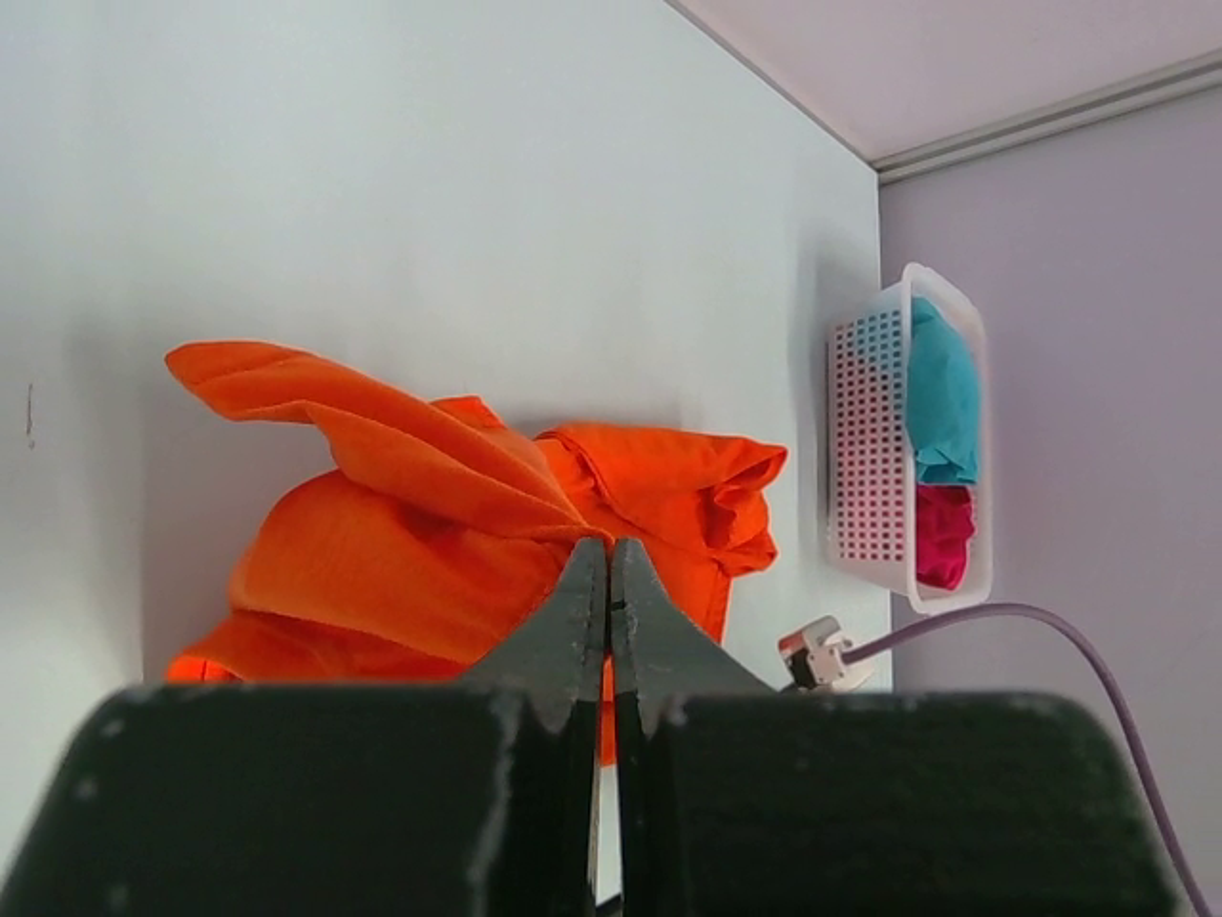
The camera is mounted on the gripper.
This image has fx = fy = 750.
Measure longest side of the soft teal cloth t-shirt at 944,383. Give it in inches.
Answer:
Approx. 6.2 inches
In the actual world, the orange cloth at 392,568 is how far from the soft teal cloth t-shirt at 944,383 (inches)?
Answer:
Approx. 22.0 inches
